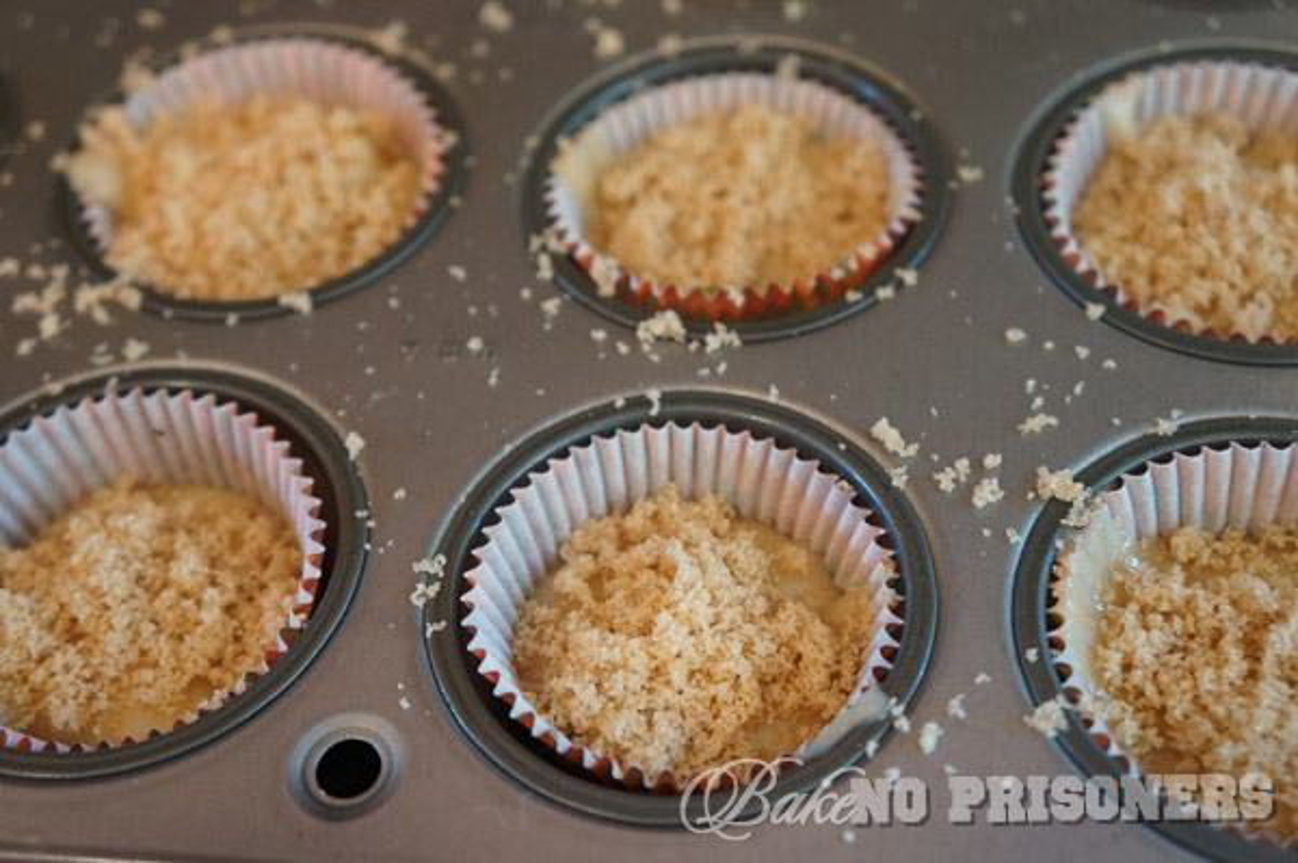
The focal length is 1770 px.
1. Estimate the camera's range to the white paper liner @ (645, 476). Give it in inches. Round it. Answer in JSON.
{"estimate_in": 11}
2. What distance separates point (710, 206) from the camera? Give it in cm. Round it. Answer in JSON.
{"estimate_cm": 31}
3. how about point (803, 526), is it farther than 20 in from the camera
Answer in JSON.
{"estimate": false}
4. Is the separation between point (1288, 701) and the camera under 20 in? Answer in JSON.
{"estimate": true}
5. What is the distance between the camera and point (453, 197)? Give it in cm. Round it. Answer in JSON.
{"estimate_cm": 31}
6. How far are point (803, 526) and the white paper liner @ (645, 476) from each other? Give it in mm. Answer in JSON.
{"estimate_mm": 26}
